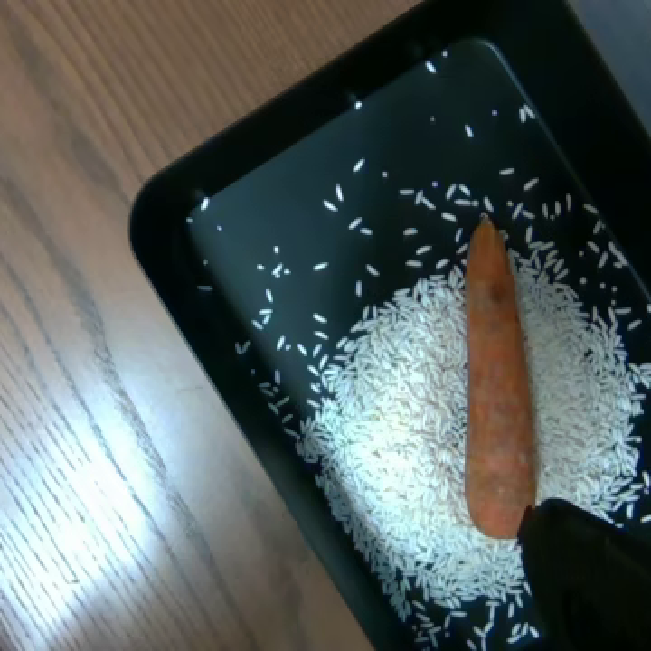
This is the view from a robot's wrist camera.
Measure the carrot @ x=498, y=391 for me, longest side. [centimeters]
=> 12.3 cm
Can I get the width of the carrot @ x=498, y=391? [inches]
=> 0.9 in
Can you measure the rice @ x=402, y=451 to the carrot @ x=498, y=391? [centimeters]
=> 4.9 cm
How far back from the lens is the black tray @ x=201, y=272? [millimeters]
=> 265 mm
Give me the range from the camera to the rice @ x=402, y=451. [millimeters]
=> 258 mm
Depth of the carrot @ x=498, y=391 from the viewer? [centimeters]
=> 23.5 cm
